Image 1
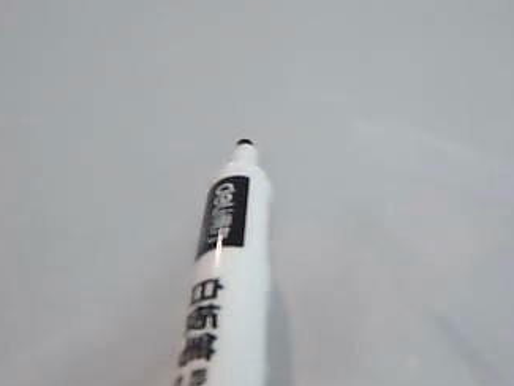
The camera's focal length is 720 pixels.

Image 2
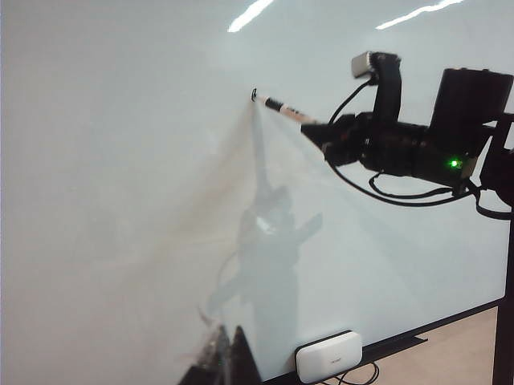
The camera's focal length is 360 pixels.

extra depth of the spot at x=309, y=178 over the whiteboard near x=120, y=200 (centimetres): 11
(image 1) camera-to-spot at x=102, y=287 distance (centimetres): 26
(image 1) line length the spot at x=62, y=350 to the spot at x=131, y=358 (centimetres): 3
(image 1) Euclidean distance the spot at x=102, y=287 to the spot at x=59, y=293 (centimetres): 2
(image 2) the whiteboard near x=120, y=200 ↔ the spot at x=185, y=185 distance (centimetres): 9
